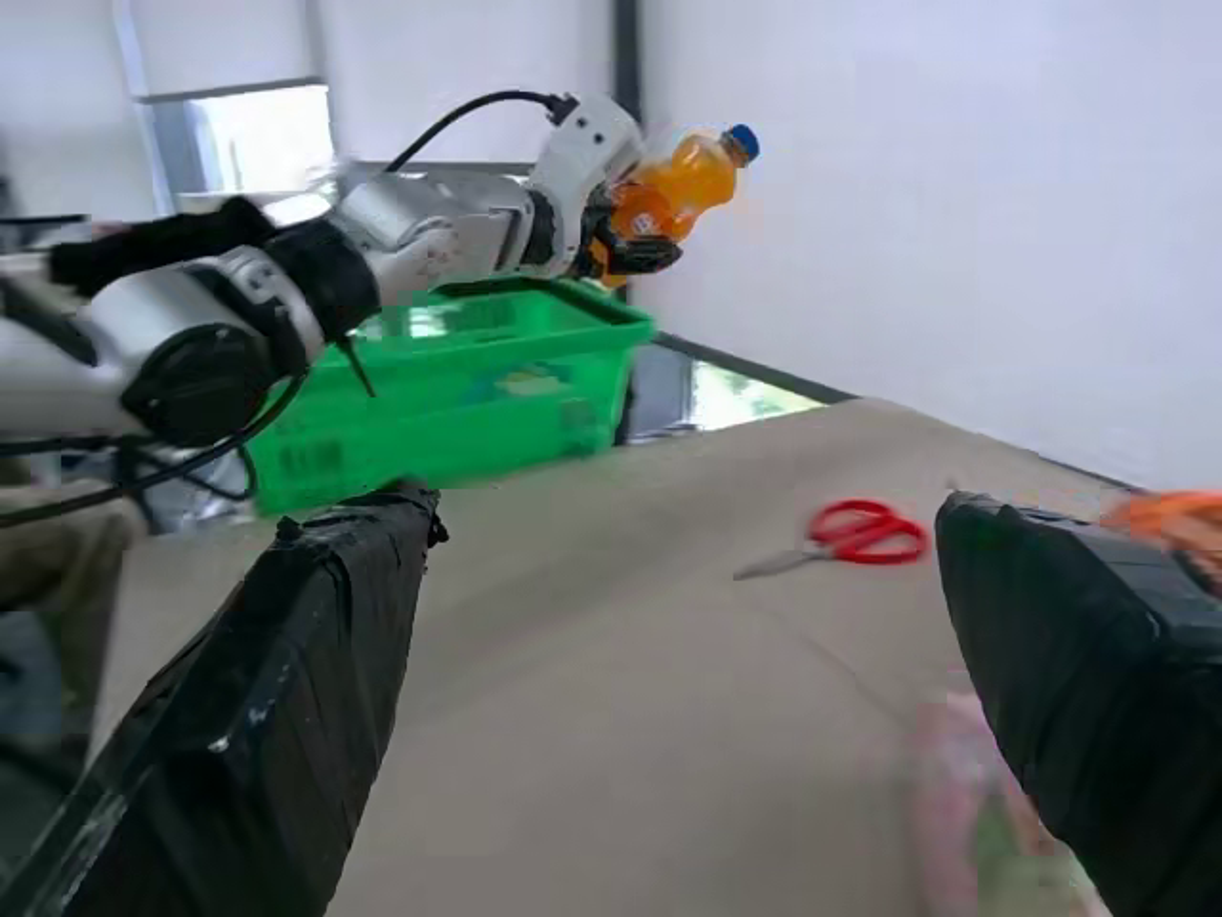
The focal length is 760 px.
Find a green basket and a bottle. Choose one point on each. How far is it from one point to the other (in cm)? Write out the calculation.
Green basket: pixel (527, 381), depth ~ 67.7 cm
Bottle: pixel (663, 199), depth ~ 46.8 cm
Offset across the image ~ 13.8 cm
Depth offset = 67.7 - 46.8 = 20.9 cm
Straight-line distance = sqrt(offset across the image**2 + depth offset**2) = sqrt(13.8**2 + 20.9**2) = 25.0 cm
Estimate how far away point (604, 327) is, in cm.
68.6
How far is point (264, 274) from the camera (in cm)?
32.8
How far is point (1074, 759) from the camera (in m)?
0.071
